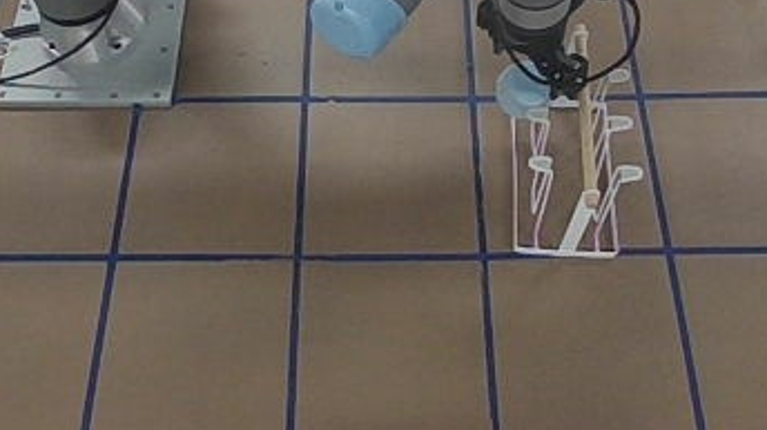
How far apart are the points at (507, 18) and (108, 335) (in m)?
0.616
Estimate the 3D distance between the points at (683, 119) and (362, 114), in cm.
45.2
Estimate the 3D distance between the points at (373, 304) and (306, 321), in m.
0.086
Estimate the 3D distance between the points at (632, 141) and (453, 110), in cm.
25.1
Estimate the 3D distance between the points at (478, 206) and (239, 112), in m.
0.363
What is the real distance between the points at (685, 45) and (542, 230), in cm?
38.5
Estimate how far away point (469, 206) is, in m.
1.096
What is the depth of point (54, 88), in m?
1.178
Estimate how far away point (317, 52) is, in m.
1.220
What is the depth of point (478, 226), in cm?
108.2
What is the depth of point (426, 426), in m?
0.958
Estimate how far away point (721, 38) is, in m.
1.226
